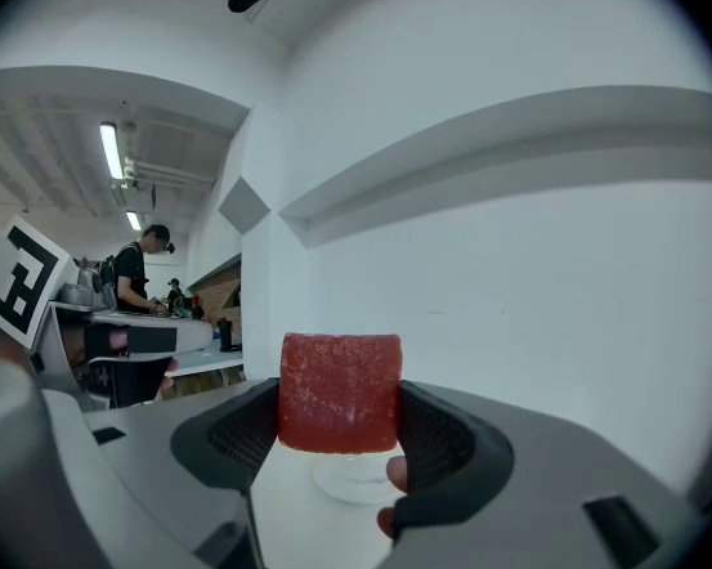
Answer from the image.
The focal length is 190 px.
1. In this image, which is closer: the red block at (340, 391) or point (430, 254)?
Pretty sure it's the red block at (340, 391).
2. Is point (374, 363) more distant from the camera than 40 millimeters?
Yes.
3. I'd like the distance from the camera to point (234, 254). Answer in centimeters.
It's about 127 centimeters away.
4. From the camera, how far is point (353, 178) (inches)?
It's about 23 inches away.
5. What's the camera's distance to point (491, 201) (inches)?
Its depth is about 16 inches.
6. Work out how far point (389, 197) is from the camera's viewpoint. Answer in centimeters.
61 centimeters, roughly.
